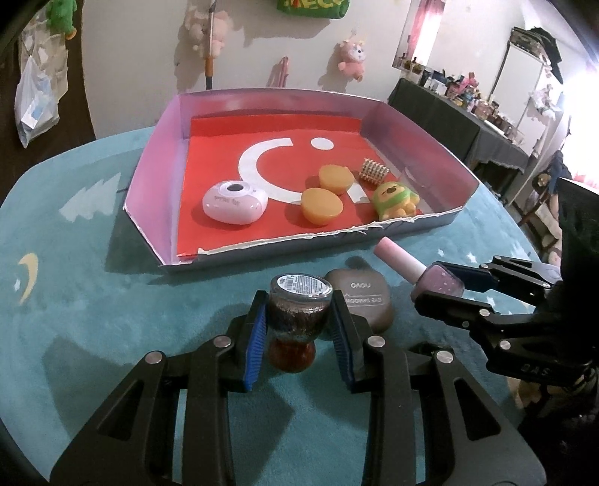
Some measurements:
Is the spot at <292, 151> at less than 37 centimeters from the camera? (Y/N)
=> Y
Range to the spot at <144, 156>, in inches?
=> 5.0 inches
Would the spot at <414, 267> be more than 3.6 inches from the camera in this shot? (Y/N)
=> Y
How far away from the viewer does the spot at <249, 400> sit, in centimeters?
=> 11.0 centimeters
